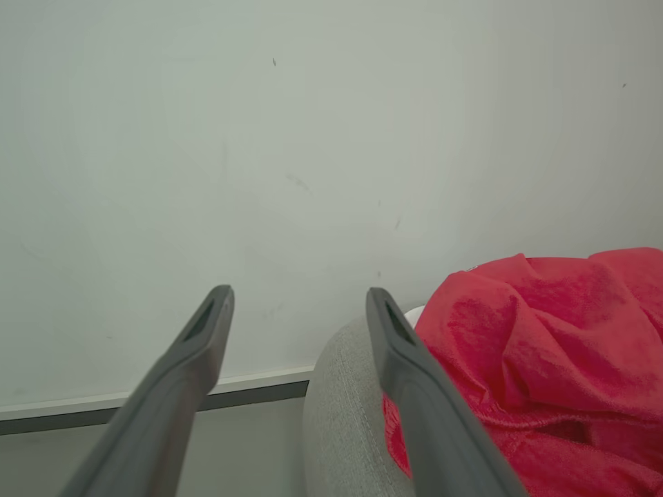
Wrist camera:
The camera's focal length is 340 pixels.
Q1. camera to the pale wall located at [139, 172] distance pls
Reply in plain English.
A1. Measured from the camera, the pale wall located at [139, 172] is 0.464 m away.

Q2. camera to the surface at [652, 379] distance pls
Reply in plain English.
A2. Measured from the camera, the surface at [652, 379] is 0.152 m away.

Q3. camera to the surface at [244, 355] distance pls
Reply in plain English.
A3. Measured from the camera, the surface at [244, 355] is 0.610 m away.

Q4. camera to the surface at [72, 27] distance pls
Reply in plain English.
A4. Measured from the camera, the surface at [72, 27] is 0.393 m away.

